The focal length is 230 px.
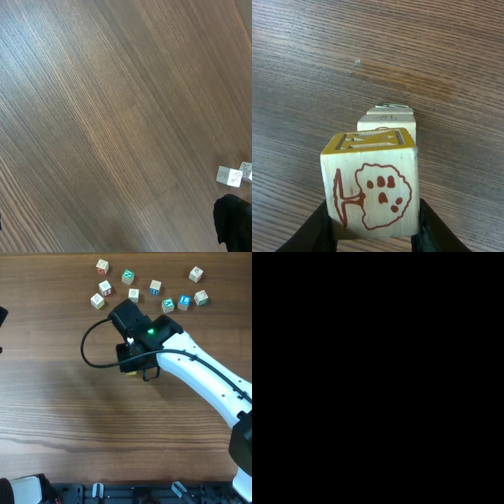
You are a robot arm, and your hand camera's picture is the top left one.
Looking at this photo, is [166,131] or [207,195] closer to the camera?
[166,131]

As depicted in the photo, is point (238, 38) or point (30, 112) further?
point (238, 38)

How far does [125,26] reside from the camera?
1.245 ft

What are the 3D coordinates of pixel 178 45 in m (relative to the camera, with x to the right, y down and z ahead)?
(0.095, -0.144, 0.416)

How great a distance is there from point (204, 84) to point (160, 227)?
275mm

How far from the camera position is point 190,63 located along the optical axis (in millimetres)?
425

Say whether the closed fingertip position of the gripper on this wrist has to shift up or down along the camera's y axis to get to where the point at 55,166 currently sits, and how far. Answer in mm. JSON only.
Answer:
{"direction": "down", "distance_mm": 27}

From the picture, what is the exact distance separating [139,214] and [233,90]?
0.984 feet

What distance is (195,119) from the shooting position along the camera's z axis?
429 millimetres

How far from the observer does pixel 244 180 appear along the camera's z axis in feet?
1.552

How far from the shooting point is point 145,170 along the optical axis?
0.394m

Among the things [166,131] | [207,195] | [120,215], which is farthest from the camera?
[207,195]

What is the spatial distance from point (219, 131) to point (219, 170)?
7.5 cm

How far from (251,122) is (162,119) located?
0.205m

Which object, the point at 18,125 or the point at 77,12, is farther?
the point at 77,12

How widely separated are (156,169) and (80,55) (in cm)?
23.0

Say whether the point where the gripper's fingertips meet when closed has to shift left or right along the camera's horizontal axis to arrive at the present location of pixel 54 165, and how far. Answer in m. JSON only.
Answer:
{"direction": "left", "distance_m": 0.102}

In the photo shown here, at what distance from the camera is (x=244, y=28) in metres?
0.468

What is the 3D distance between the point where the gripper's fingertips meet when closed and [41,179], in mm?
270

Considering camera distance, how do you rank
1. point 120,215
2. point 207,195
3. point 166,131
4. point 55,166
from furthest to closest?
point 207,195, point 166,131, point 120,215, point 55,166

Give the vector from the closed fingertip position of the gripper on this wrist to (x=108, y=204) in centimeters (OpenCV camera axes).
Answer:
(-2.3, 9.4, 27.6)

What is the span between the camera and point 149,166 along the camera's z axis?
396mm

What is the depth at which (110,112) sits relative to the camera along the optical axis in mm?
370

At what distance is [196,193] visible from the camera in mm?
432

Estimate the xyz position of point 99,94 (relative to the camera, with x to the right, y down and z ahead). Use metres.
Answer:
(-0.043, -0.050, 0.364)

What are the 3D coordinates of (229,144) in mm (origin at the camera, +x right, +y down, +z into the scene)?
(202, 37, 458)

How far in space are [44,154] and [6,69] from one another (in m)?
0.135
